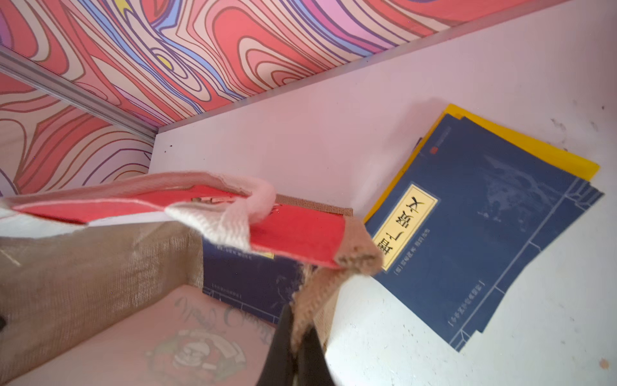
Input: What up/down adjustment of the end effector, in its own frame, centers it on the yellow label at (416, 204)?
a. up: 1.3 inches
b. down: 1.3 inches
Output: b
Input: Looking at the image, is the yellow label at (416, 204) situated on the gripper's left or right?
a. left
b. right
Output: b
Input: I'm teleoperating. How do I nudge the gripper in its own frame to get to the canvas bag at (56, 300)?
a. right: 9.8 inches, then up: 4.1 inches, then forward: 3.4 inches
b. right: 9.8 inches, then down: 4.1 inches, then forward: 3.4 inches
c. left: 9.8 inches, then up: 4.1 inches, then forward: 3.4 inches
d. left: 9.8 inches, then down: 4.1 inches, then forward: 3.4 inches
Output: d
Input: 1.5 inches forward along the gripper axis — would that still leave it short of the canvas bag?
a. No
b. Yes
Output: b
